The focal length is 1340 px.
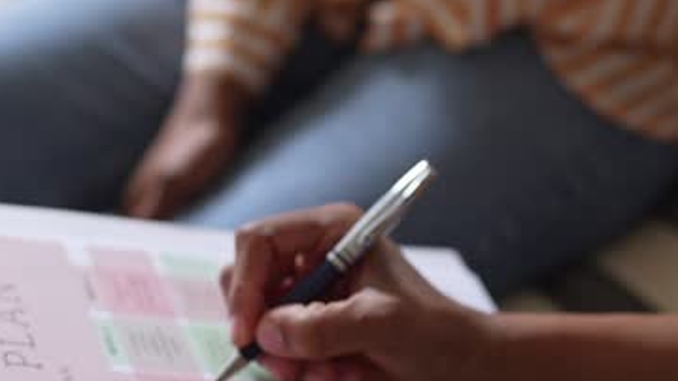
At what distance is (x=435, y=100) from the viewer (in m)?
0.99

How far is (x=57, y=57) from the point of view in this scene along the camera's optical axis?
3.43 ft

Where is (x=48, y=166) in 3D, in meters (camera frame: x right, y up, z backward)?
(-0.23, 0.02, -1.04)

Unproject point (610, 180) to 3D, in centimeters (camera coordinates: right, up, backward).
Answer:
(20, 1, -99)

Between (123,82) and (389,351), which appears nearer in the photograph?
(389,351)

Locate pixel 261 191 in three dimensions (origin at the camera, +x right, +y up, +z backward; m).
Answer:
(-0.06, 0.00, -0.96)

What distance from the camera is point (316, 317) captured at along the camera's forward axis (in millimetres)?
672

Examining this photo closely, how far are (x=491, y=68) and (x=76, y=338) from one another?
446 mm

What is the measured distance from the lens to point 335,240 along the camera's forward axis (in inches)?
29.0

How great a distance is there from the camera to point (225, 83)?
1.06 metres

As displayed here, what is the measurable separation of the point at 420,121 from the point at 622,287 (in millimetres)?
192

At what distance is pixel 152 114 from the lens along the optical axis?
42.8 inches

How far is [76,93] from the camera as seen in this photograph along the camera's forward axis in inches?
41.2

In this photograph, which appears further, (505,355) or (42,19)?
(42,19)

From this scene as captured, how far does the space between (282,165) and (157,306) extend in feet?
0.84

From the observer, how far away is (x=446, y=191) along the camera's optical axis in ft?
3.09

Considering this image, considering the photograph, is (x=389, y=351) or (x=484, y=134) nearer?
(x=389, y=351)

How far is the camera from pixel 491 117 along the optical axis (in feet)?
3.23

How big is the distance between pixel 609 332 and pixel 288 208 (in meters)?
0.28

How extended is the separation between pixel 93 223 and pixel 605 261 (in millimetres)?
409

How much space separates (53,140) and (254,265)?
373 millimetres
